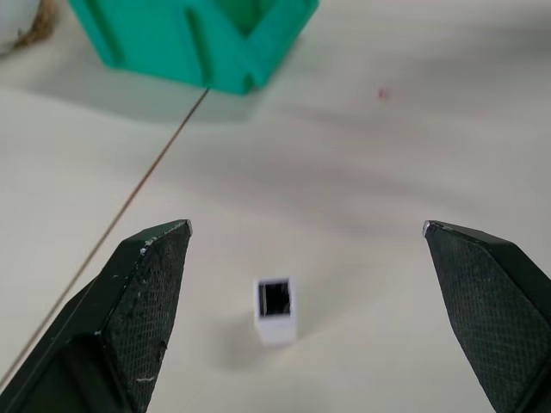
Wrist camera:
**Question:** Verify: the white coupler seen at x=275, y=311 has smaller depth from the camera than the surface at x=265, y=27.
(1) No
(2) Yes
**Answer:** (2) Yes

**Question:** For this image, determine the depth of the surface at x=129, y=201.
(1) 29.3 cm
(2) 57.9 cm
(3) 20.8 cm
(4) 41.2 cm
**Answer:** (3) 20.8 cm

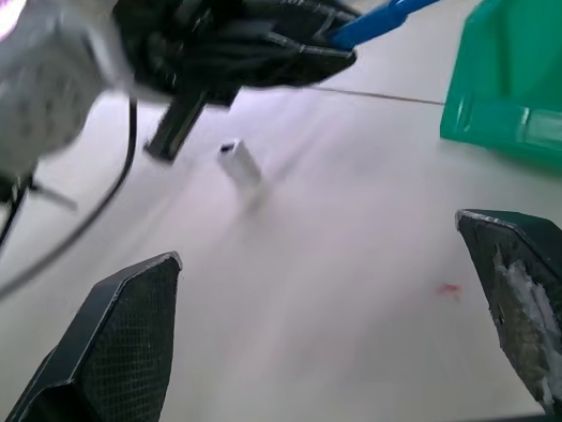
**Question:** Verify: the small white block seen at x=241, y=161 has smaller depth from the camera than the surface at x=33, y=78.
(1) No
(2) Yes
**Answer:** (1) No

**Question:** For this image, determine the depth of the surface at x=118, y=72.
(1) 11.4 cm
(2) 5.4 cm
(3) 16.6 cm
(4) 7.8 cm
**Answer:** (3) 16.6 cm

